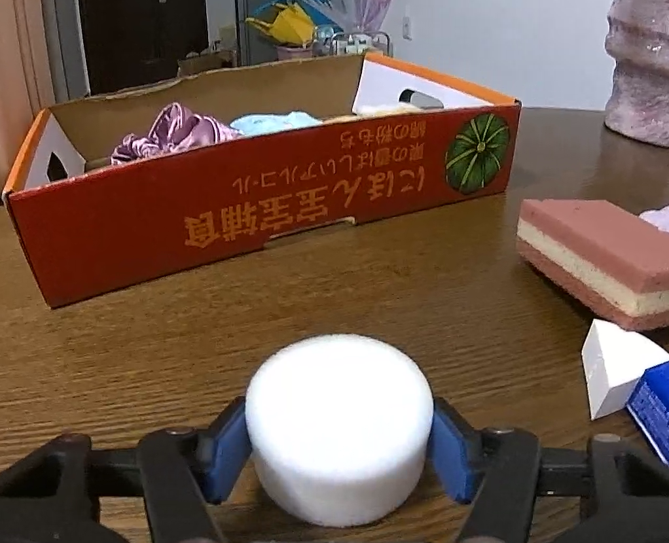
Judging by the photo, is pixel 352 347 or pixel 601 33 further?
pixel 601 33

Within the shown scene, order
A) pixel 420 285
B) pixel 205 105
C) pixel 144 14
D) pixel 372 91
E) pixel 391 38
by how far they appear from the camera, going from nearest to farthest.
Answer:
pixel 420 285
pixel 205 105
pixel 372 91
pixel 391 38
pixel 144 14

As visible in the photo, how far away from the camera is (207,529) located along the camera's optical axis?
0.064 meters

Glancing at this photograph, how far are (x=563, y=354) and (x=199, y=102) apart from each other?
14.93 inches

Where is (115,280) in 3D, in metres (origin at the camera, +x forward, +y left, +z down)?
(0.249, 0.119, 0.004)

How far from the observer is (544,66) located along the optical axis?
3.282 ft

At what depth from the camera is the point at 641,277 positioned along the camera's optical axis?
0.579ft

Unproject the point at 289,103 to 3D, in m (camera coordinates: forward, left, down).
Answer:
(0.472, 0.045, -0.169)

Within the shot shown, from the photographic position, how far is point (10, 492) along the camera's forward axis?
68 millimetres

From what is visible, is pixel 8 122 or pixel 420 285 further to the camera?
pixel 8 122

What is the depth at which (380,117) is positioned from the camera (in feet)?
0.882

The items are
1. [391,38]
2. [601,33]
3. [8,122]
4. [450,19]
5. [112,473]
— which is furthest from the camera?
[391,38]

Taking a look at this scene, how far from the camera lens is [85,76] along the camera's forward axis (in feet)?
12.701

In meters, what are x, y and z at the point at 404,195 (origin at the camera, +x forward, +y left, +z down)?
(0.309, -0.044, -0.048)

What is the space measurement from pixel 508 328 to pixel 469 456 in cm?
13.4

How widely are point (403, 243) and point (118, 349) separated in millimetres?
170

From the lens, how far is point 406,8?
5.429ft

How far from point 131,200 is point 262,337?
9.5 cm

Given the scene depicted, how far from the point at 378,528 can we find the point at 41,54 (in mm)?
501

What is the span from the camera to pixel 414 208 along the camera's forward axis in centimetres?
32.0

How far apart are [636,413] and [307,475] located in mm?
137

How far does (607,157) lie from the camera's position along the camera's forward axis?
0.434 meters

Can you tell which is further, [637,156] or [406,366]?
[637,156]
